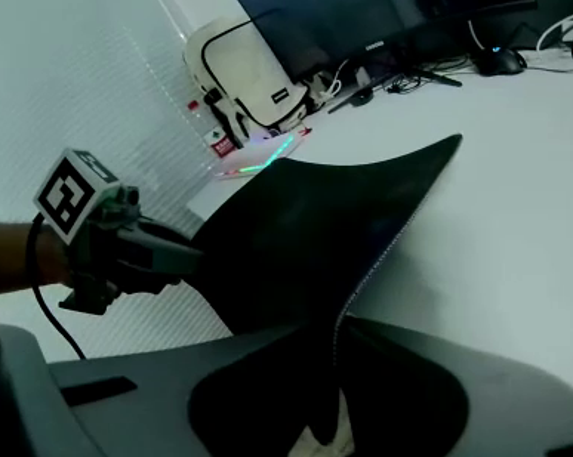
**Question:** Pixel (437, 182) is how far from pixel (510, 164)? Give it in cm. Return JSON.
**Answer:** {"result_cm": 7.2}

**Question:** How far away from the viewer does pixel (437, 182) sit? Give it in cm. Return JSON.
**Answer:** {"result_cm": 17.8}

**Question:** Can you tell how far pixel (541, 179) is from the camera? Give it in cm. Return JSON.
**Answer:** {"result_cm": 10.5}

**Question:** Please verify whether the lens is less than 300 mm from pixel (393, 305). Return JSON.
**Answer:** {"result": true}

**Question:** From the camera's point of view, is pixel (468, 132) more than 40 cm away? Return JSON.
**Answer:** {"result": false}

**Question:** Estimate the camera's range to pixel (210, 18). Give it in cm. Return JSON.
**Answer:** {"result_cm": 60.8}

